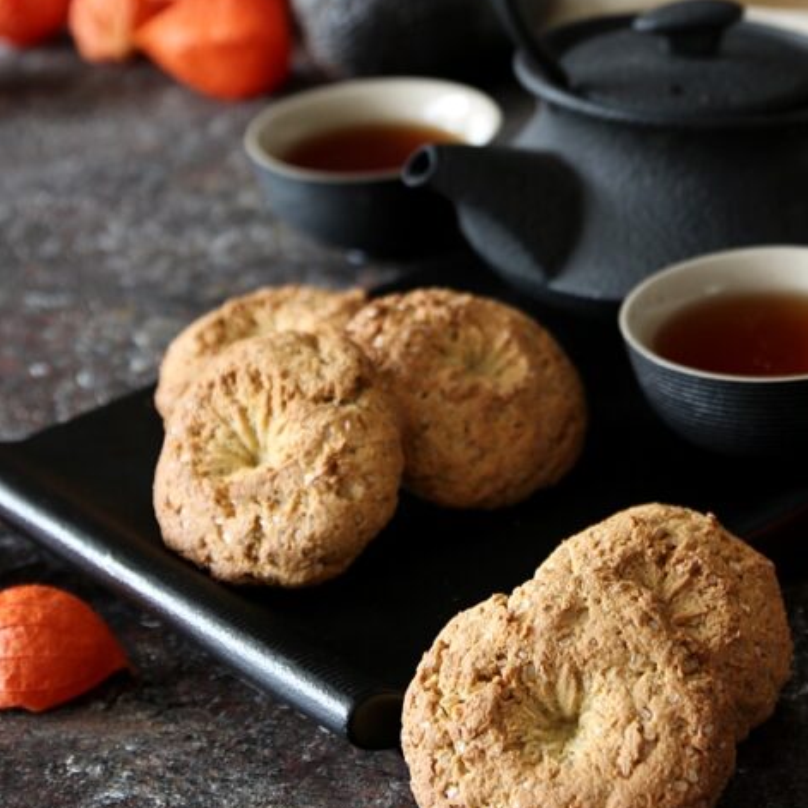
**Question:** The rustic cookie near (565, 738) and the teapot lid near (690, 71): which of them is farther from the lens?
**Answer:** The teapot lid.

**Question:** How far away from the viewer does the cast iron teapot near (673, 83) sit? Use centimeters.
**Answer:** 89.1 centimeters.

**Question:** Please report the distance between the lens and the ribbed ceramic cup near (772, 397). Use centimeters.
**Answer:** 78.6 centimeters.

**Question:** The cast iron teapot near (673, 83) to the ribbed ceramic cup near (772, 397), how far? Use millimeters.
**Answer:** 138 millimeters.

